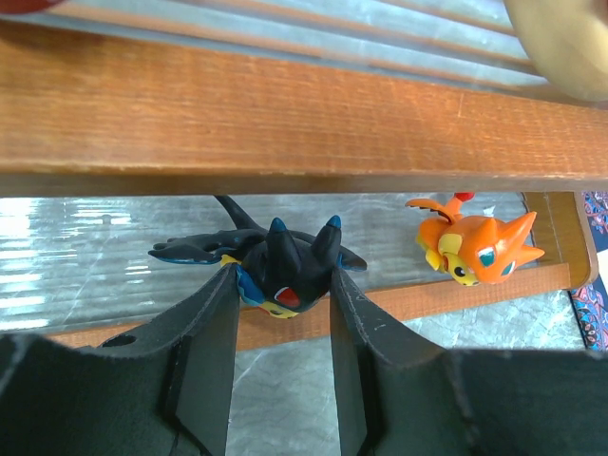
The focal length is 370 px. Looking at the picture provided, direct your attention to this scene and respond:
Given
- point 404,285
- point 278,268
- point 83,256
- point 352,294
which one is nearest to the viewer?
point 352,294

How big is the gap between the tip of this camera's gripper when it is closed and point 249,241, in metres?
0.023

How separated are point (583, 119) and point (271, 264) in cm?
10.2

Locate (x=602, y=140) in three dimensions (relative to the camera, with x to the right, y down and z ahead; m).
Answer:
(0.074, -0.022, 0.091)

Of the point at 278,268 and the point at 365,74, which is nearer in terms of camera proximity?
the point at 365,74

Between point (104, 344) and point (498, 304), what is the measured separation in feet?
0.943

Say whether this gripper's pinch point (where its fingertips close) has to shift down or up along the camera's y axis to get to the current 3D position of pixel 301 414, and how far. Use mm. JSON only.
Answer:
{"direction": "down", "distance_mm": 85}

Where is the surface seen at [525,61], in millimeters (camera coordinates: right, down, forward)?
(57, -44, 95)

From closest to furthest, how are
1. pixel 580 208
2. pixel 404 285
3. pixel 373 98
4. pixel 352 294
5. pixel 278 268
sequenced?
1. pixel 373 98
2. pixel 352 294
3. pixel 278 268
4. pixel 404 285
5. pixel 580 208

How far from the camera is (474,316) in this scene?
0.894 feet

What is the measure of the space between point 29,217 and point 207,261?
94mm

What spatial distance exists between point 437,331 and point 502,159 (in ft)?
0.683

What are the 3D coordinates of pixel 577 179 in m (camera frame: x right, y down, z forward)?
(0.062, -0.012, 0.083)

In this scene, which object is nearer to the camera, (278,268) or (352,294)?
(352,294)

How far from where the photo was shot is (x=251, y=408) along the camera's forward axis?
197 mm

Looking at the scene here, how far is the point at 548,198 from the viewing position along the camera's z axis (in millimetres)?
301

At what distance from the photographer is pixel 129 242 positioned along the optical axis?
0.188 metres

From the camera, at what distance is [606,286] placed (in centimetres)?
34.4

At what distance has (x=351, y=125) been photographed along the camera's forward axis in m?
0.059

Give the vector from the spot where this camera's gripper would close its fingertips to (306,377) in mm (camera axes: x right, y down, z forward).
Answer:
(8, 67, 63)

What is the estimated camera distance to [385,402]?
0.171 ft

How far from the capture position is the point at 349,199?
24.7cm

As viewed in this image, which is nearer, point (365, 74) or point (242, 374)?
point (365, 74)

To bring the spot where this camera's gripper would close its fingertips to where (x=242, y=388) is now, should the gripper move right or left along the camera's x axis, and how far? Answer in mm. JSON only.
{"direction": "left", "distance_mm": 26}

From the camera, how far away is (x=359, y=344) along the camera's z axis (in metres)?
0.074

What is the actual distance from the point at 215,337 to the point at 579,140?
100 mm

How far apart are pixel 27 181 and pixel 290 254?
0.099 m
